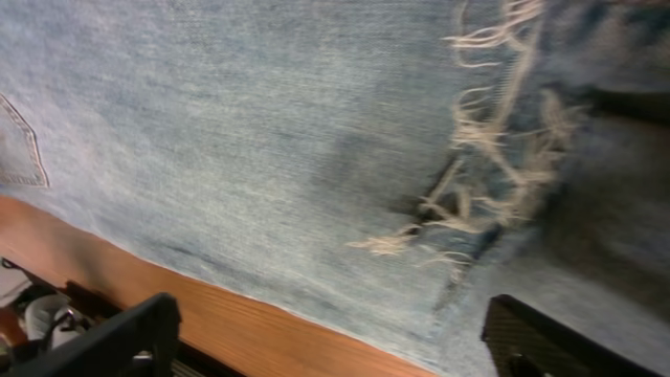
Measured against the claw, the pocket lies left.
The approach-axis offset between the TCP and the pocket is 22.9 centimeters.
